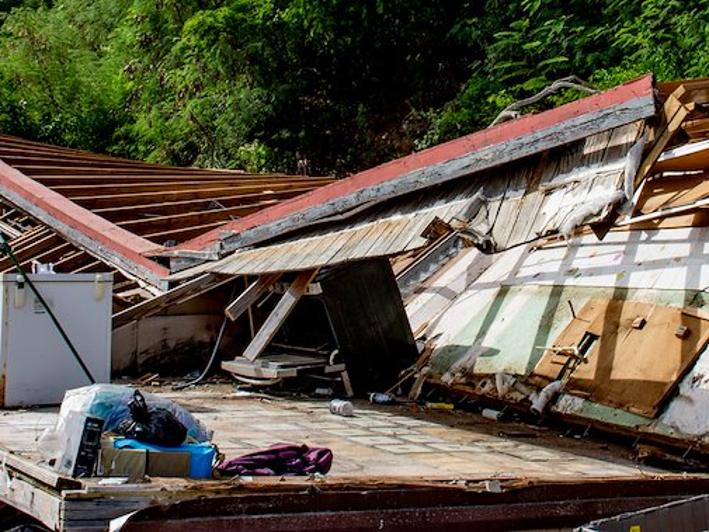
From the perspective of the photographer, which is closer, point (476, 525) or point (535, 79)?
point (476, 525)

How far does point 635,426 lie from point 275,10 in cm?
1334

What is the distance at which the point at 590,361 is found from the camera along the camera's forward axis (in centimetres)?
718

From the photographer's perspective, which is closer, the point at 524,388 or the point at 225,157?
the point at 524,388

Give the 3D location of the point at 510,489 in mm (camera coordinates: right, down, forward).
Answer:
(808, 1157, 5214)

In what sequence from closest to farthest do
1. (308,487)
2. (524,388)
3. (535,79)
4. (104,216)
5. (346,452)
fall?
(308,487), (346,452), (524,388), (104,216), (535,79)

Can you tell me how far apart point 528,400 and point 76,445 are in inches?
145

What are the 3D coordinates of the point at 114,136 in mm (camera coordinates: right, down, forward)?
(-5598, -3020, 24031)

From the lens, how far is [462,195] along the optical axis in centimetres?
758

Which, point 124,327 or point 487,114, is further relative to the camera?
point 487,114

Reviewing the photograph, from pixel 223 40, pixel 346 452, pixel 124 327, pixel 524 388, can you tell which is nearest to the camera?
pixel 346 452

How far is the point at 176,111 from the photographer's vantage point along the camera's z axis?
70.4ft

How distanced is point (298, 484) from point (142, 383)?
15.0 ft

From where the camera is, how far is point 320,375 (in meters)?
8.99

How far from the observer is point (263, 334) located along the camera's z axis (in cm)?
900

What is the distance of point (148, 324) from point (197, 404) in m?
1.84

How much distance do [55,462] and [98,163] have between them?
1067 centimetres

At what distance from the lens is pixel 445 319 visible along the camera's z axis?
9.35 metres

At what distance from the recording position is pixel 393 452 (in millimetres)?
6238

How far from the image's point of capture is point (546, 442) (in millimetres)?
6798

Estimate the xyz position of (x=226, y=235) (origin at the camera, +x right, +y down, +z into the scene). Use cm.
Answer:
(-121, -29, 969)

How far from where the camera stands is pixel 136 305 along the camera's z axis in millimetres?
9610

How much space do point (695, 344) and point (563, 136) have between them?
165cm
